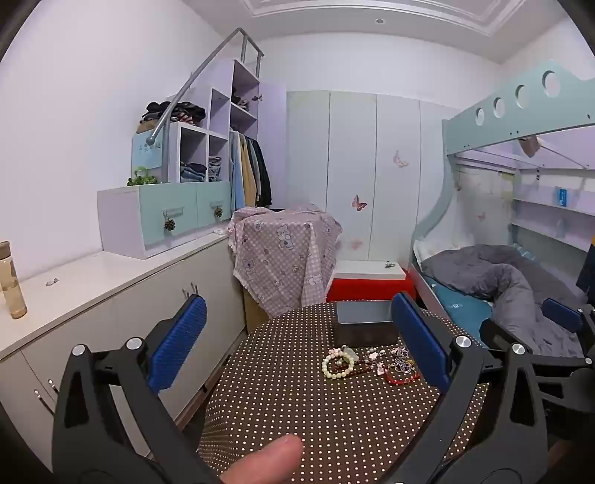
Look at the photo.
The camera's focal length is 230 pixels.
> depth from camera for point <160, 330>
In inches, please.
2.9 in
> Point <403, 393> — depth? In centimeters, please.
29.0 cm
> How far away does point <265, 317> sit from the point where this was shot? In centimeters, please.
136.0 cm
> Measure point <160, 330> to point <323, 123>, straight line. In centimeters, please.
192.6 cm
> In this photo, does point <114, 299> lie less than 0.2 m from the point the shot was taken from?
No
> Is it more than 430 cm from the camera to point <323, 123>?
No
